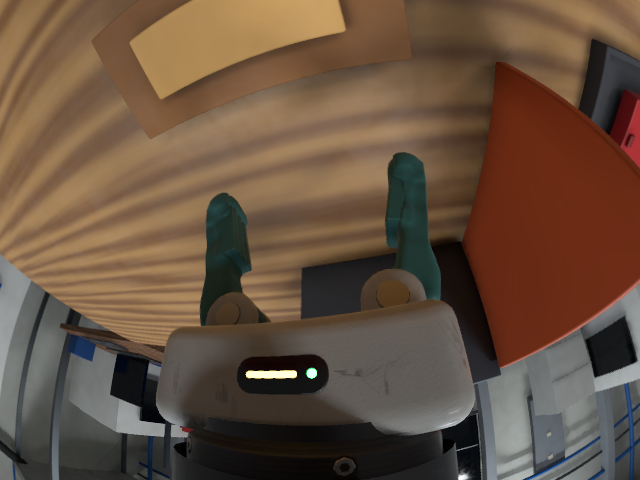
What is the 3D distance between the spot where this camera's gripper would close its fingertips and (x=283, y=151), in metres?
0.097

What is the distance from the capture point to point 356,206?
0.829 feet

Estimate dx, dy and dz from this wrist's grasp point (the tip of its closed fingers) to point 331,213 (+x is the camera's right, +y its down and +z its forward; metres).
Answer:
(0.016, -0.002, 0.140)

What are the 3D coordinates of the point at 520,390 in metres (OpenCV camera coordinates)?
(3.888, 2.919, 3.194)

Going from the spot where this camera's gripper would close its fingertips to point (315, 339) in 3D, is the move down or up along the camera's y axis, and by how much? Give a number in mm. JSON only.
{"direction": "down", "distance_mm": 45}

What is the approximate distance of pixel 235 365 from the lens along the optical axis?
1.85 inches

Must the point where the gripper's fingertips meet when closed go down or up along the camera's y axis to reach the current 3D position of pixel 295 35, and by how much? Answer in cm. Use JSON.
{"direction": "up", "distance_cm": 7.2}

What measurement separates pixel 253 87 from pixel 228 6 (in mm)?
52

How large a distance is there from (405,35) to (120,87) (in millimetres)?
176

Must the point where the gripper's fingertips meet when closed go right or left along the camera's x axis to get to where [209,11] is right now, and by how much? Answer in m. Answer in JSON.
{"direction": "left", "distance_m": 0.048}

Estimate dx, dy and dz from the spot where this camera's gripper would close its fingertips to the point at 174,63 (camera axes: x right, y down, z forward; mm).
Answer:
(-73, -69, -25)

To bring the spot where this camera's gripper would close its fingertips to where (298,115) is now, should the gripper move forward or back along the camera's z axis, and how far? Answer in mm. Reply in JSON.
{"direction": "forward", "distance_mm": 54}

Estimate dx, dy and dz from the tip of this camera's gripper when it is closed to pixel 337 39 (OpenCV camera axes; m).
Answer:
(0.013, -0.080, -0.017)

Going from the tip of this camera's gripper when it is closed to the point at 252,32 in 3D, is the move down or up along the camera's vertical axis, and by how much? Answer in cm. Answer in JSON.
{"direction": "up", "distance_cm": 7.4}

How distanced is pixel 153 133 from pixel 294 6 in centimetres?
12.4

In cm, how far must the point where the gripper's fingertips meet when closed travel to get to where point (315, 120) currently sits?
8.8

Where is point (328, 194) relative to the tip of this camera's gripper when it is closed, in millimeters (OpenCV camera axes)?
(12, -18, 119)

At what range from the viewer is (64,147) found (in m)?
0.159

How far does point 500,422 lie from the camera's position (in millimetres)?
2987

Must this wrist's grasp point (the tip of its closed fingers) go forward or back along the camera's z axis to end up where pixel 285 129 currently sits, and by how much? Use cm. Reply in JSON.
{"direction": "forward", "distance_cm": 6.3}
